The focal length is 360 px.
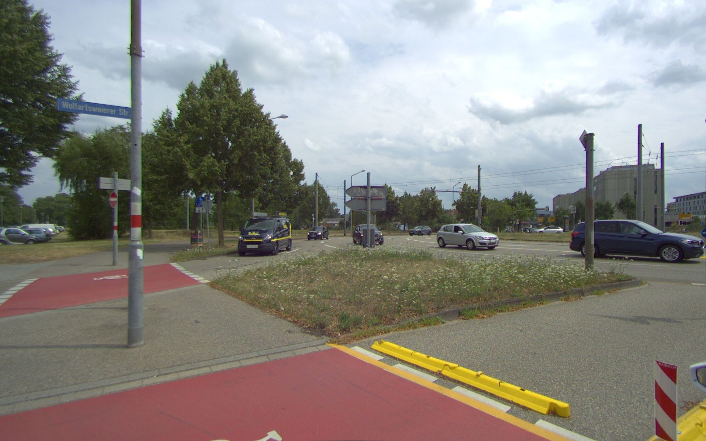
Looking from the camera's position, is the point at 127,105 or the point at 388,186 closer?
the point at 127,105

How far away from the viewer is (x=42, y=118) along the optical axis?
15373 millimetres

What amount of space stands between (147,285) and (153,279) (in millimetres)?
889

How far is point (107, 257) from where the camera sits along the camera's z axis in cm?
1572

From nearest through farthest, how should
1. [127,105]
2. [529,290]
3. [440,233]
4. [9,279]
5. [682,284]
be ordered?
[127,105] → [529,290] → [682,284] → [9,279] → [440,233]

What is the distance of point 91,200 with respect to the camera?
3749 cm

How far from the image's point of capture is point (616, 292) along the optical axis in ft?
24.8

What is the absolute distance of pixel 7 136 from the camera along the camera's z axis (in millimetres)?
16108

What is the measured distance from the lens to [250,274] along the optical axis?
947 cm

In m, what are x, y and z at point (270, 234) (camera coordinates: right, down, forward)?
(-4.42, 0.55, 18.88)

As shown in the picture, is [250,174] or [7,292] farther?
[250,174]

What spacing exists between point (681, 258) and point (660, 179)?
27323 mm

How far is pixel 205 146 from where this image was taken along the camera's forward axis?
23577 mm

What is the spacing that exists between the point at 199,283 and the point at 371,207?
8011mm

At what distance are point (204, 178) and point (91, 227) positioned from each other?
24424 mm

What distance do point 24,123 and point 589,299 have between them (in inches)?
829

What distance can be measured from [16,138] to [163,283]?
1335 cm

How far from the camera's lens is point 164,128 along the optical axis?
22.7 m

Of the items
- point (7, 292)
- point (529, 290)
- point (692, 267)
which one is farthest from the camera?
point (692, 267)

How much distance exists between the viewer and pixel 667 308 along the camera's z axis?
20.3 feet

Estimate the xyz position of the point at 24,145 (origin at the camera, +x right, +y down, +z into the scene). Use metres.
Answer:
(-14.51, -3.26, 15.87)

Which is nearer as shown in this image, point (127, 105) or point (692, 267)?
point (127, 105)

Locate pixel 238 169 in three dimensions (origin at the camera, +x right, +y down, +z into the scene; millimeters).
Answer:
(-7249, -3172, 22413)
